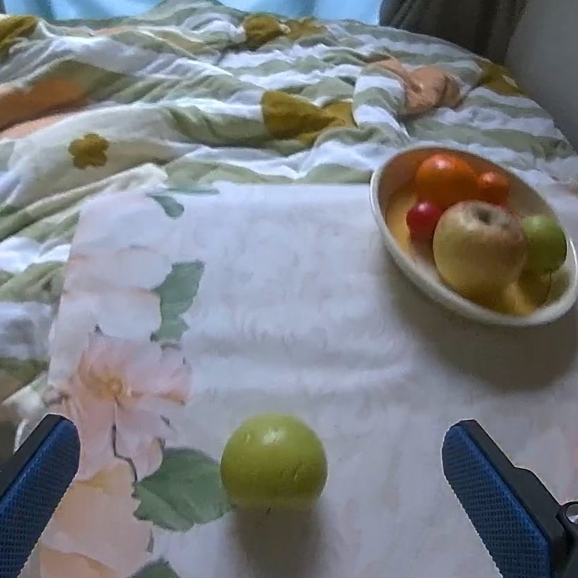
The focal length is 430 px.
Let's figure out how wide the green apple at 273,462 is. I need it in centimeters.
5.2
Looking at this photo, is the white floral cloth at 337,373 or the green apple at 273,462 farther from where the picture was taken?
white floral cloth
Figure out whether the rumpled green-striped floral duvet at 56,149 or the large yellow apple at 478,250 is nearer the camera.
large yellow apple
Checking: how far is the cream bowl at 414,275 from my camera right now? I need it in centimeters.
28.9
